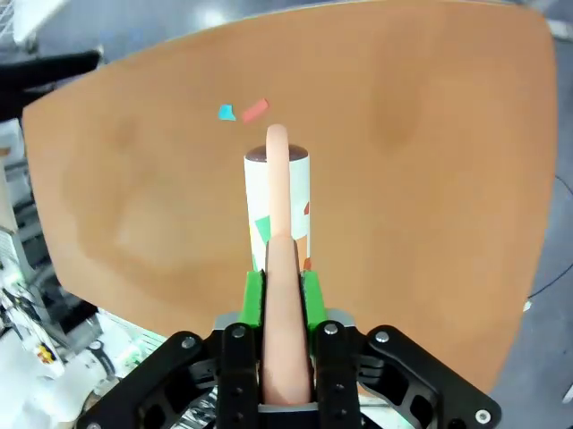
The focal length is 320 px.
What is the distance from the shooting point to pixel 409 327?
425 mm

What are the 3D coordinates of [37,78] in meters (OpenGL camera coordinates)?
(-1.339, 0.765, -1.235)

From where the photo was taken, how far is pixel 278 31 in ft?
1.212

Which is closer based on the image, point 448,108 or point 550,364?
point 448,108

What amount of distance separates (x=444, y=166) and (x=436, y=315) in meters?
0.204

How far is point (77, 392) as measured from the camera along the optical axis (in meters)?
0.692

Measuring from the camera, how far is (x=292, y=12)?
35.3 cm

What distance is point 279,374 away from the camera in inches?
4.13

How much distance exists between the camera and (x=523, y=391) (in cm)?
126.2

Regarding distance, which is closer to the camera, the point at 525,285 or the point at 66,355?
the point at 525,285

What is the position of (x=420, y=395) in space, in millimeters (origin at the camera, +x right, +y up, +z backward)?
(44, -57, -89)

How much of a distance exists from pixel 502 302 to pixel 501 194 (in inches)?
5.89

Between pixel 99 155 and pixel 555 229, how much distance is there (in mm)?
1574

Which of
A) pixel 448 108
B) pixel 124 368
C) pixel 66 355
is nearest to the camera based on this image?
pixel 448 108

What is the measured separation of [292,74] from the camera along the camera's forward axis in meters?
0.384

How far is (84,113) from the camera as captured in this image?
1.894ft

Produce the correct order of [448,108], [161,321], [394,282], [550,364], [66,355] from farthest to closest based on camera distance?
1. [66,355]
2. [550,364]
3. [161,321]
4. [394,282]
5. [448,108]

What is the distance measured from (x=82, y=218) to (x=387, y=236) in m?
0.696

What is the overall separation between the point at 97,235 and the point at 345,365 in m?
0.753

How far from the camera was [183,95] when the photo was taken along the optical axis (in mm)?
461

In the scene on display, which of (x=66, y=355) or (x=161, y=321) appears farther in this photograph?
(x=66, y=355)

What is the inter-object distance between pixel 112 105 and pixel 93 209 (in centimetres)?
25.7

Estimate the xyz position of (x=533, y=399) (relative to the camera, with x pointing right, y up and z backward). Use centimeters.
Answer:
(140.3, -101.8, -124.4)
